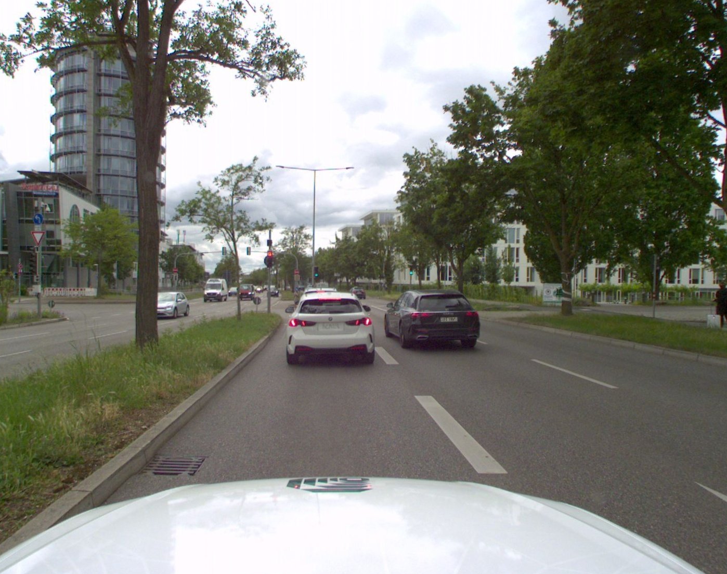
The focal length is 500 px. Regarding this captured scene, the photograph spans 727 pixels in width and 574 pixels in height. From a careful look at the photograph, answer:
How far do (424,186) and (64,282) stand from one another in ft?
186

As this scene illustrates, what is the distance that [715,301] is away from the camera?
17.8 meters

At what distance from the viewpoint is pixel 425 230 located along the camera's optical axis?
36.7 metres

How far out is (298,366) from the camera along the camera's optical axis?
9.90 metres

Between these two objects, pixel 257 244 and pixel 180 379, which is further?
pixel 257 244

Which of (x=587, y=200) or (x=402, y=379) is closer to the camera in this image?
(x=402, y=379)

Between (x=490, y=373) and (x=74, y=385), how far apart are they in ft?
21.6

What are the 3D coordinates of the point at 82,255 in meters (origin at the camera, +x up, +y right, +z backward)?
(3.49, -32.08, -54.74)

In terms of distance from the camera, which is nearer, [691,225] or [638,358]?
[638,358]

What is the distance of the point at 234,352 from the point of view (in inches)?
410

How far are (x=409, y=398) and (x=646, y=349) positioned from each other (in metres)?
7.82

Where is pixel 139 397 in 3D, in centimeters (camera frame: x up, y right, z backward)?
(-138, -284, -614)

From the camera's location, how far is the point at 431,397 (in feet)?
23.5

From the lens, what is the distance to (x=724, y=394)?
7401 mm

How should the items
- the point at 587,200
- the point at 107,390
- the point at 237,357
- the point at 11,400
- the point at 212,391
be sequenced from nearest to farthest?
the point at 11,400, the point at 107,390, the point at 212,391, the point at 237,357, the point at 587,200

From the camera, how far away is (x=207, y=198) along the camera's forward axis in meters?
18.8

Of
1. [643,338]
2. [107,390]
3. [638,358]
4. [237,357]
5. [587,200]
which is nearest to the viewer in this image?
[107,390]

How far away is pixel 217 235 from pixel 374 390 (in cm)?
1425

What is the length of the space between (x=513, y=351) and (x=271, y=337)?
7.25 metres

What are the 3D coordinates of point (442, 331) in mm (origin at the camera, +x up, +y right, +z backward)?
(-978, 1708, -11477)

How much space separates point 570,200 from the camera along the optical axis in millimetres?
22444

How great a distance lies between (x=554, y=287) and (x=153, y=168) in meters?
29.9

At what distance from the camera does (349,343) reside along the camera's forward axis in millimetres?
9795
